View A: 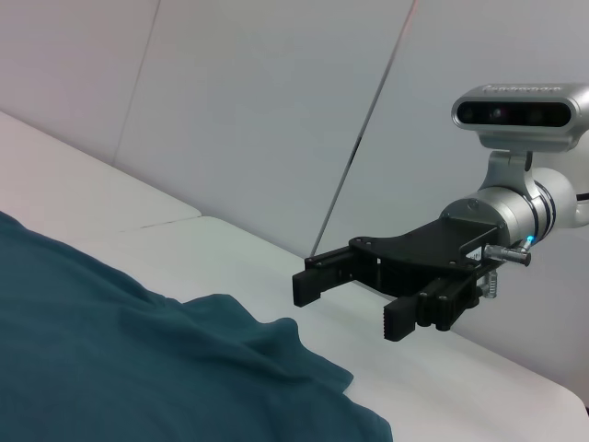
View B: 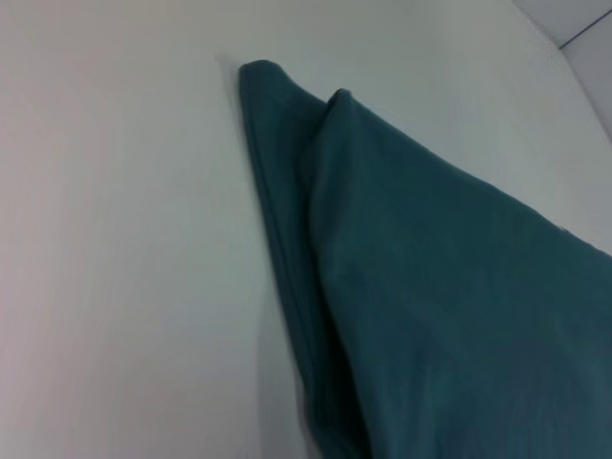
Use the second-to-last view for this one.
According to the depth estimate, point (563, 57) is 28.3 inches from the camera.
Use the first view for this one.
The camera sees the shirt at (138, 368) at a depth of 16.4 inches.
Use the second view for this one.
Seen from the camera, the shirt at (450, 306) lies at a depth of 13.0 inches.
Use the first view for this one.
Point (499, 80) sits 29.5 inches from the camera.
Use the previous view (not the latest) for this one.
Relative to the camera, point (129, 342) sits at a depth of 17.3 inches.
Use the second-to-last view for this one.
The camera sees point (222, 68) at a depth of 34.5 inches.
